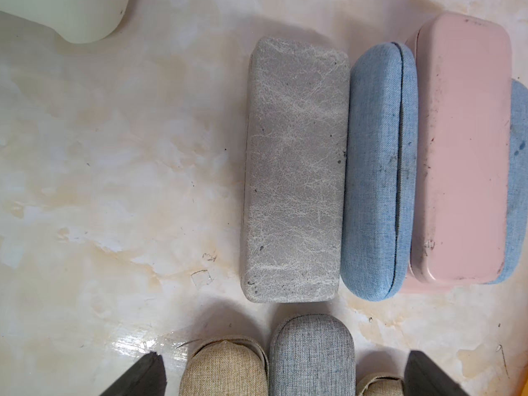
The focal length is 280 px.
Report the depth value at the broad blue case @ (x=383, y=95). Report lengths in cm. 16.7 cm
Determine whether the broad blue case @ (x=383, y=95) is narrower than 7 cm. yes
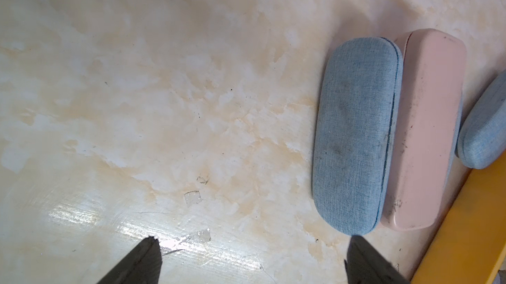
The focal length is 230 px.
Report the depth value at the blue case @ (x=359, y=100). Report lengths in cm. 18.3 cm
